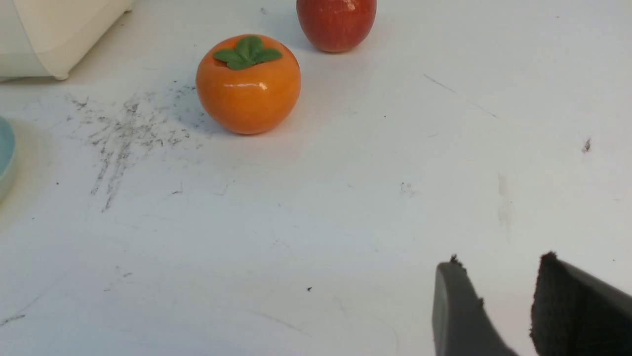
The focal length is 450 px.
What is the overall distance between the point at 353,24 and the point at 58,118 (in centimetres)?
28.4

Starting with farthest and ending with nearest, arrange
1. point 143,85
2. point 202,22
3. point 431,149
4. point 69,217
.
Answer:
1. point 202,22
2. point 143,85
3. point 431,149
4. point 69,217

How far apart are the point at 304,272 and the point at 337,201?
0.210 ft

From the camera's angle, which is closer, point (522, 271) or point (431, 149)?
point (522, 271)

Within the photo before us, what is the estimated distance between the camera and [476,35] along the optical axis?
0.50 meters

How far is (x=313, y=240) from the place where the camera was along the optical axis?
0.953 feet

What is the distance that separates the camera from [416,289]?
26.2cm

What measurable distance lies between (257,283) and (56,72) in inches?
12.02

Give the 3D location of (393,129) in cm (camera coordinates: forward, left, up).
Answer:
(37.8, -5.7, 4.8)

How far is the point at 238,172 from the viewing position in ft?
1.12

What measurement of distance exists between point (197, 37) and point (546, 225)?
413 millimetres

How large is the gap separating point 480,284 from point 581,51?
337mm

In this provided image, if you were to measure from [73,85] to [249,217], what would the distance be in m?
0.26

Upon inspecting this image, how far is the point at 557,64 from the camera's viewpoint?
0.45 m

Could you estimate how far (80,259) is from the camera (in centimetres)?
28.3

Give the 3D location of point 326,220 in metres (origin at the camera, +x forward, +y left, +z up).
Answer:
(0.304, -0.001, -0.023)

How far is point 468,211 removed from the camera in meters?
0.31

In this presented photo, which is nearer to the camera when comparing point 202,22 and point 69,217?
point 69,217

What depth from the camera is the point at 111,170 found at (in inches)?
13.59

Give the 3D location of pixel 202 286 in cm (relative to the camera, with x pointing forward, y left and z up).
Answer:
(26.7, 7.3, -5.9)

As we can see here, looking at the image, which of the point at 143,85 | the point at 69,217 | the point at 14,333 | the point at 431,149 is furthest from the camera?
the point at 143,85

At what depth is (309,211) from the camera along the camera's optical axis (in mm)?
309

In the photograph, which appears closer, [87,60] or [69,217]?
[69,217]
